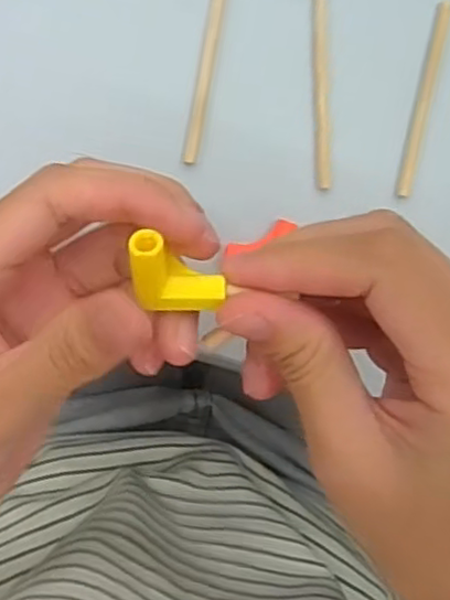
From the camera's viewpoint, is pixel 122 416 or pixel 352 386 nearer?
pixel 352 386

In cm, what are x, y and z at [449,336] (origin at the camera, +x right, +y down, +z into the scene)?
(5.4, 0.8, 17.7)

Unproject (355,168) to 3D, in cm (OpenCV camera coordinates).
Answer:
(5.7, -5.8, 31.3)

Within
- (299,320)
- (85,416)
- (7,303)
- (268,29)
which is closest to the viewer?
(299,320)

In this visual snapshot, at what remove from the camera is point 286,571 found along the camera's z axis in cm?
37.4

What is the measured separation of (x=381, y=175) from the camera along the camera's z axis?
315mm

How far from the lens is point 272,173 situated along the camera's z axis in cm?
31.1

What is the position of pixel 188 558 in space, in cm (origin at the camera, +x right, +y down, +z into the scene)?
(-1.8, 12.2, 35.9)

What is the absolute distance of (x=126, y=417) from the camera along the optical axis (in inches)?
19.03

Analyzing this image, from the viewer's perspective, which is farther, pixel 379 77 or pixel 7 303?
pixel 379 77

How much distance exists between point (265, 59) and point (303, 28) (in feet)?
0.07

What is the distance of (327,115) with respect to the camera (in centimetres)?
30.9

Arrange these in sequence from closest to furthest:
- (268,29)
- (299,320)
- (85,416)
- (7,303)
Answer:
(299,320)
(7,303)
(268,29)
(85,416)

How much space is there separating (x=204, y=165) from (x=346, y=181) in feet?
0.20

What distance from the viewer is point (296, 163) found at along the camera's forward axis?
311 mm

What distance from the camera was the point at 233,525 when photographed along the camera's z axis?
39.4 centimetres

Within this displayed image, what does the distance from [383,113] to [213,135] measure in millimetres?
75

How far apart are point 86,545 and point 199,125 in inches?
7.34

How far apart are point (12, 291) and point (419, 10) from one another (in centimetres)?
21.3

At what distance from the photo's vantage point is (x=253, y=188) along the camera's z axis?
12.27 inches

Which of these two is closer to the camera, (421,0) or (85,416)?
(421,0)

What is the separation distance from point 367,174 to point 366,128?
2.0cm

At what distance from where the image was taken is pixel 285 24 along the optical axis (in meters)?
0.30
